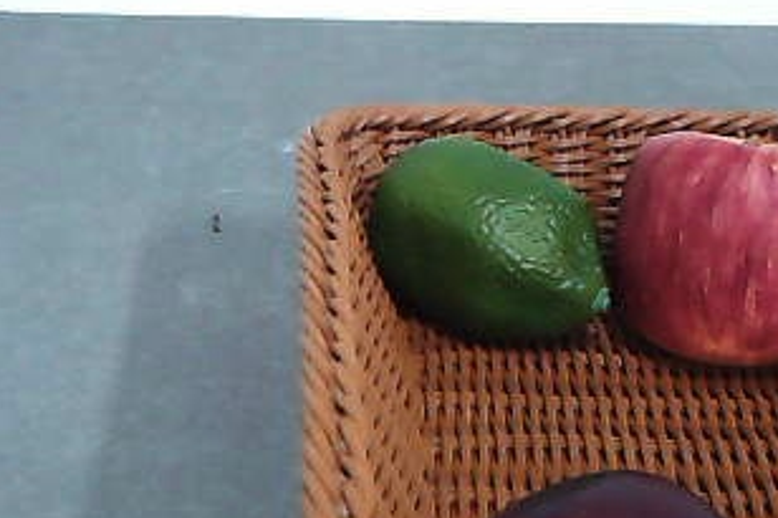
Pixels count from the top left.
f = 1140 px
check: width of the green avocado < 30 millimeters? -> No
